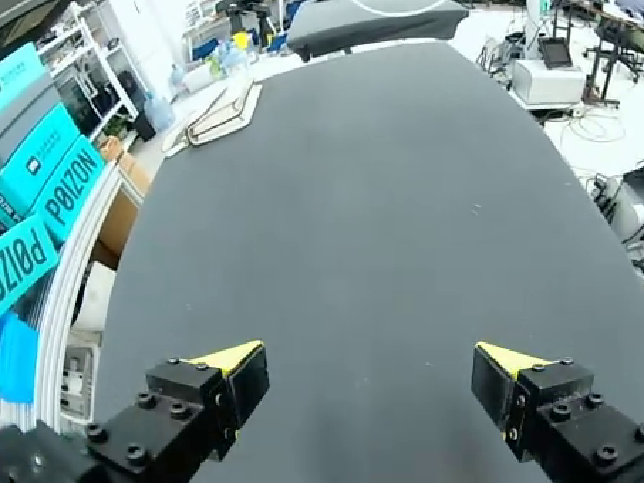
Point <472, 473> lies at roughly 15 centimetres from the camera.
Of point <448, 340> and point <435, 264>, the one nearer the lens is point <448, 340>.
Point <384, 100> lies at roughly 46 centimetres from the camera.
Point <590, 87> is at a depth of 127 centimetres.
The distance between the lens and point <579, 51> is 194 centimetres.
distance from point <179, 58> to point <384, 100> is roughly 462 centimetres
